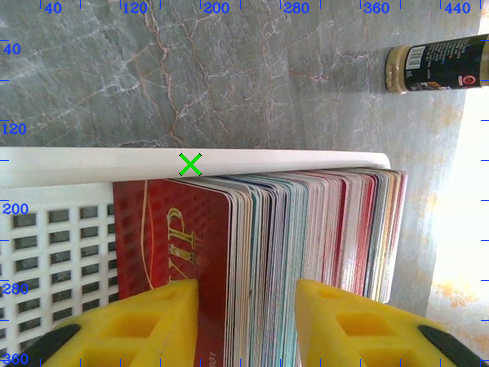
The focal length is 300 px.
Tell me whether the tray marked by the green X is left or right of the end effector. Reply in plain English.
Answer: With respect to the fingers, the tray marked by the green X is located on the left.
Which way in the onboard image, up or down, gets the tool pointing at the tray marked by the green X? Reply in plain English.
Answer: For pointing at the tray marked by the green X, the required shift in the wrist image is up.
